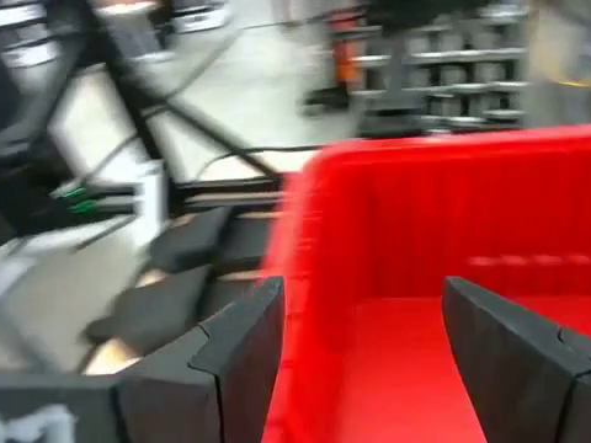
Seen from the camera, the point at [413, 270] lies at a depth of 42 cm.
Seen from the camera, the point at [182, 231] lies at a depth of 58 cm.
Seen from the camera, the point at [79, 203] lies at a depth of 76 cm.
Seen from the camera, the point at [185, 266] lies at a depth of 56 cm.
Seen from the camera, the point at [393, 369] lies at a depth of 39 cm.
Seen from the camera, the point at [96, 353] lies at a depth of 51 cm.
